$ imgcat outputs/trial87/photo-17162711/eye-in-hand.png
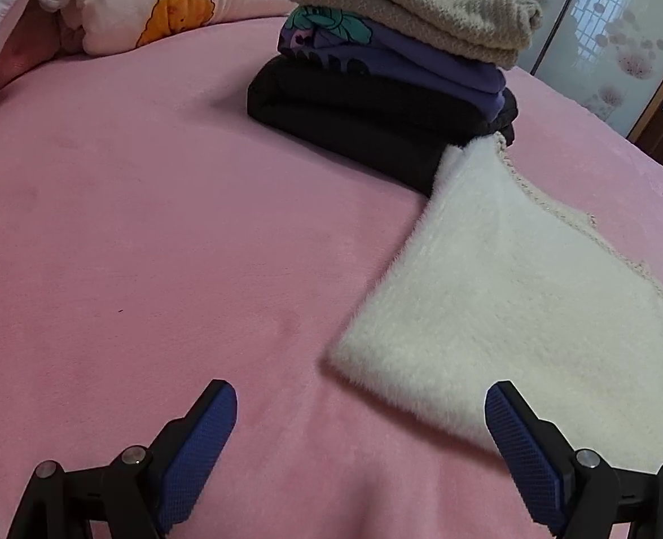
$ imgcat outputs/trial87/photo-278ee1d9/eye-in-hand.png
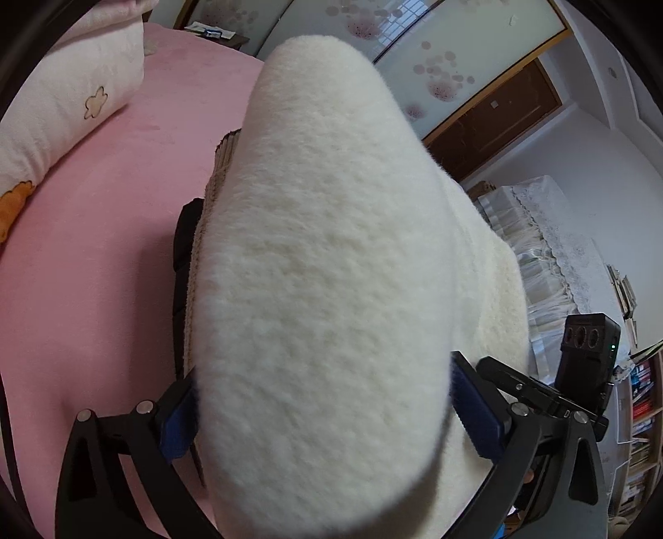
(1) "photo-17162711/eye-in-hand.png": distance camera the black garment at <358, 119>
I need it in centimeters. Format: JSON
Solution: {"answer_cm": 30.3}
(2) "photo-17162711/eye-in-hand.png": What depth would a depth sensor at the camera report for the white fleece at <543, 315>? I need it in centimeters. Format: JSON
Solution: {"answer_cm": 20.7}
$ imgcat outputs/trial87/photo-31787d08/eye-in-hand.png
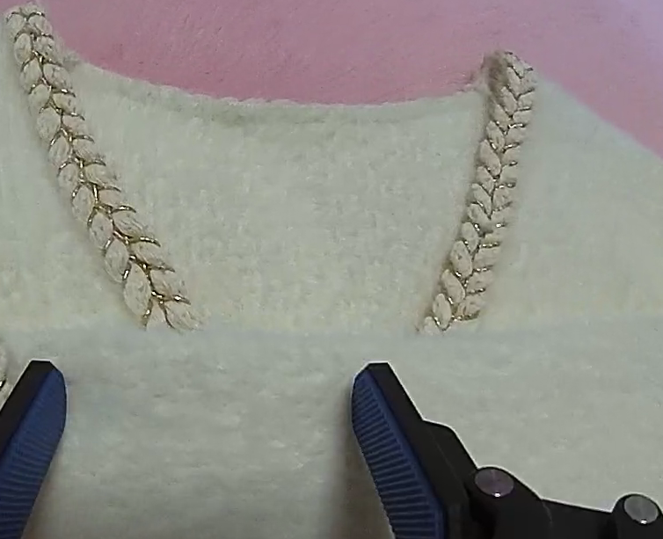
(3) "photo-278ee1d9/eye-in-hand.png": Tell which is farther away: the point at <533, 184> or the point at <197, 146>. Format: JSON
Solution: {"answer": "point at <533, 184>"}
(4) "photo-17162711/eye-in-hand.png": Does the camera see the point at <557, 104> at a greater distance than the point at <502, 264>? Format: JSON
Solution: {"answer": true}
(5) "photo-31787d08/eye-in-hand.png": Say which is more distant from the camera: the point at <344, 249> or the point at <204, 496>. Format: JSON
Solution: {"answer": "point at <344, 249>"}
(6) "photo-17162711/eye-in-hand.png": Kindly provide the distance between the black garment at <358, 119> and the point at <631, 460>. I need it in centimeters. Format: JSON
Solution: {"answer_cm": 36.4}
